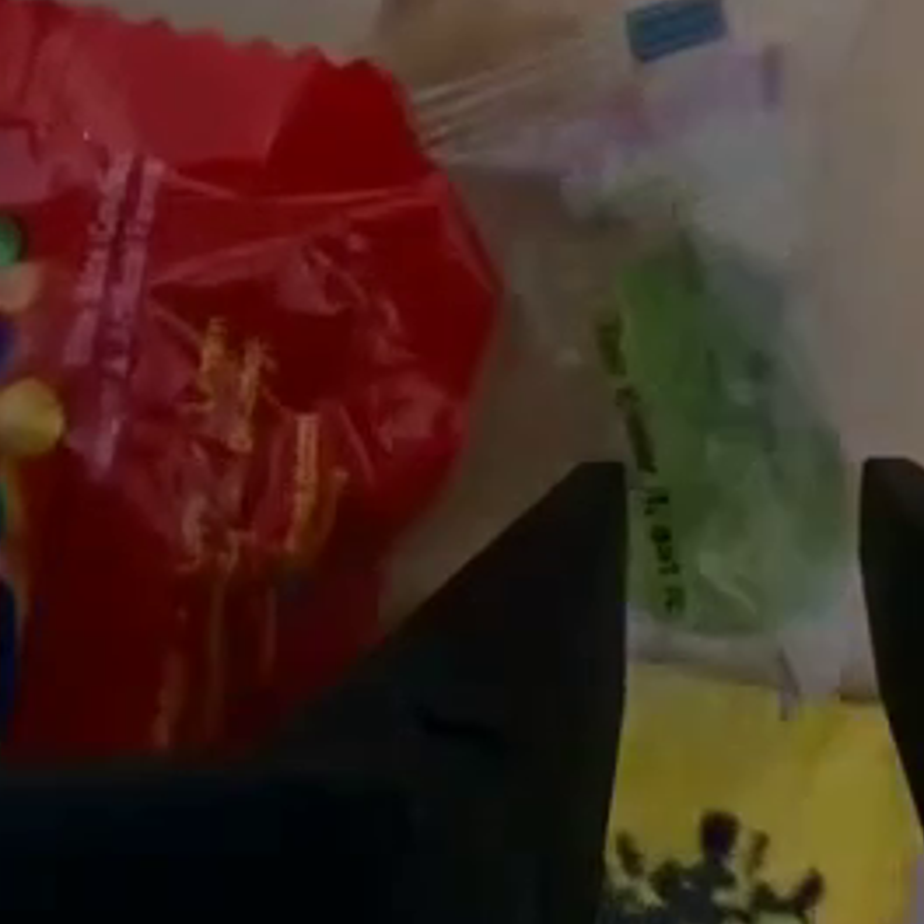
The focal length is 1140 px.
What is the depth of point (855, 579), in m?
0.127
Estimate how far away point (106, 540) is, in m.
0.082
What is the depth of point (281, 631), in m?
0.090
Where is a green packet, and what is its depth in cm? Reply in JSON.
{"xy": [736, 449], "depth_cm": 11.6}
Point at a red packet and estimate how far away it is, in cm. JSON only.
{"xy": [29, 260], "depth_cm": 8.2}
